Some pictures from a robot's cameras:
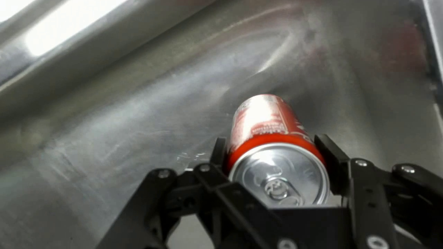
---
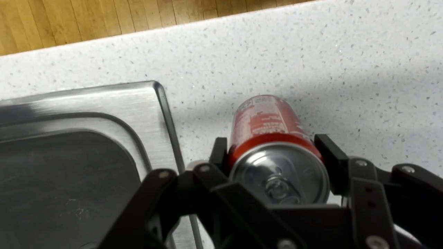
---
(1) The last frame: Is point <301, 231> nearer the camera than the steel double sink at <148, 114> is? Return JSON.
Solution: {"estimate": true}
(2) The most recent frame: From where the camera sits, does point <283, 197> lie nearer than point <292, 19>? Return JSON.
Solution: {"estimate": true}
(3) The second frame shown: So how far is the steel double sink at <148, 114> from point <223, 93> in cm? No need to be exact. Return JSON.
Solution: {"estimate_cm": 7}
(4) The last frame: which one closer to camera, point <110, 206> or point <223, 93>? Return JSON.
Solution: {"estimate": "point <223, 93>"}
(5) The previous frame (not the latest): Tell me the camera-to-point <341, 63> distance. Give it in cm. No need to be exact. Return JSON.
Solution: {"estimate_cm": 22}
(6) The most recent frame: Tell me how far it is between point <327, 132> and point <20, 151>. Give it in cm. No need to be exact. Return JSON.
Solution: {"estimate_cm": 31}
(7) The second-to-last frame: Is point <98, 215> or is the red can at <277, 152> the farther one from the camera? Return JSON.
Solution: {"estimate": "point <98, 215>"}
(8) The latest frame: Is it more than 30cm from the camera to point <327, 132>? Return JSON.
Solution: {"estimate": false}
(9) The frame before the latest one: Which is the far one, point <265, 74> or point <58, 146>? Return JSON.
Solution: {"estimate": "point <58, 146>"}
